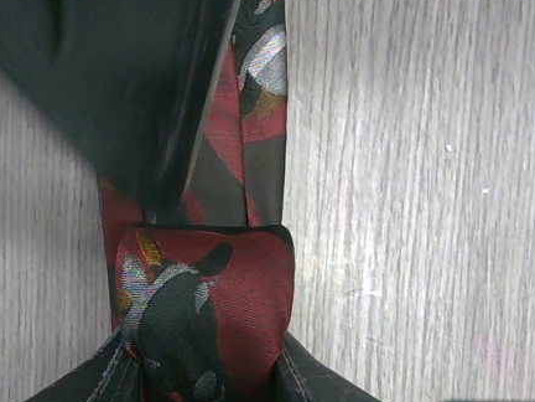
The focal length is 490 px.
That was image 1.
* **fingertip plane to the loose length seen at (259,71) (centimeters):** 6
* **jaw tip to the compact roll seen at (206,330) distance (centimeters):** 4
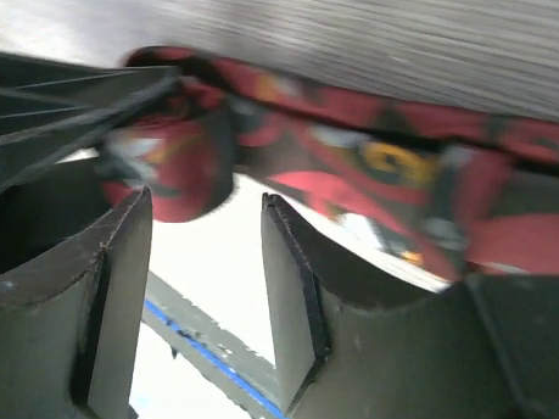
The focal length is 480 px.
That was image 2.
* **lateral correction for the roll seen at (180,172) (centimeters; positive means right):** -1
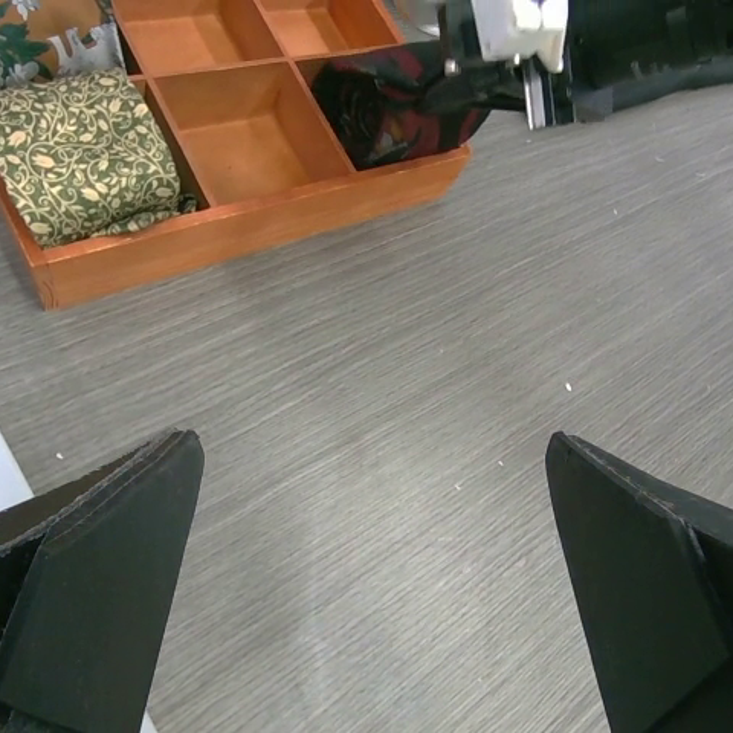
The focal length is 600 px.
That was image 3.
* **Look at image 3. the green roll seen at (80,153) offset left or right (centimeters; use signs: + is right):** -12
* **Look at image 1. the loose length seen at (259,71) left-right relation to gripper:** right
